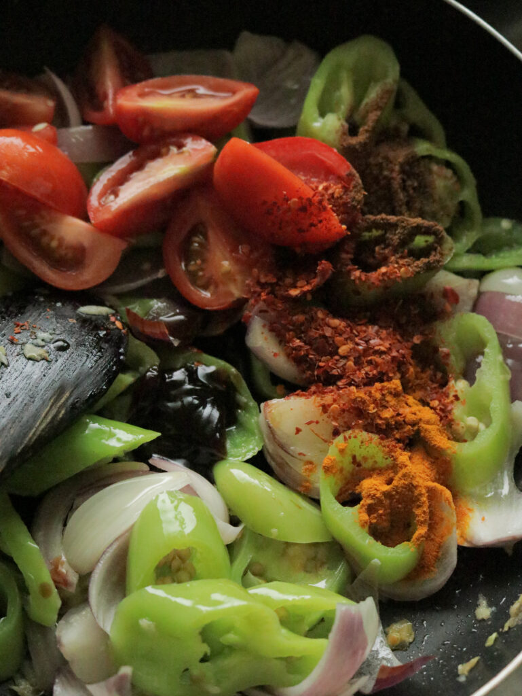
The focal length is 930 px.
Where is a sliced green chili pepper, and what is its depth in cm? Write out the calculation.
Pixel: (478, 401)
Opposite edges: (471, 313), (482, 487)
Apparent span = sqrt((482 - 471)**2 + (487 - 313)**2) = 174 px
Physical span ~ 4.0 cm
Distance from the camera = focal length * physical span / apparent span = 930 * 4.0 / 174 = 21.4 cm
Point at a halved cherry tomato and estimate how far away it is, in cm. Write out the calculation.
Pixel: (182, 106)
Opposite edges: (116, 113), (255, 100)
Apparent span = sqrt((255 - 116)**2 + (113 - 100)**2) = 140 px
Physical span ~ 3.5 cm
Distance from the camera = focal length * physical span / apparent span = 930 * 3.5 / 140 = 23.2 cm
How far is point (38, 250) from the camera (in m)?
0.222
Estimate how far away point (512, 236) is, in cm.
24.1
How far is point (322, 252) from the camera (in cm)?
22.6
